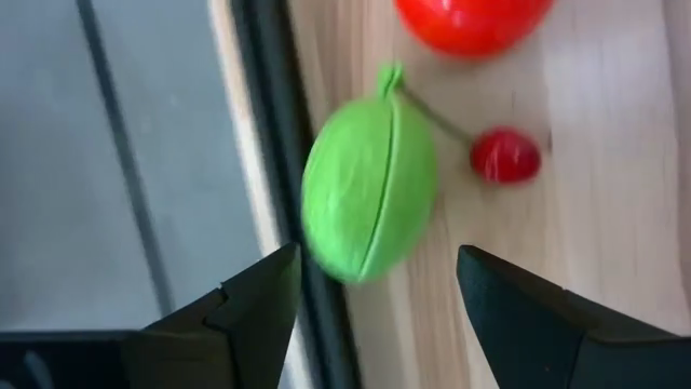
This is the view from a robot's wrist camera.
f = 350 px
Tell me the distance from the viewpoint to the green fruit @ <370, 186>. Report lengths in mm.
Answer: ~115mm
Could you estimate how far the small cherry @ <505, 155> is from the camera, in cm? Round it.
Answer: ~12cm
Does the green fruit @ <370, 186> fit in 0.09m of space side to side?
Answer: yes
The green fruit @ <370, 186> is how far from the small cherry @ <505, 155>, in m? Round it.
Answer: ~0.05m
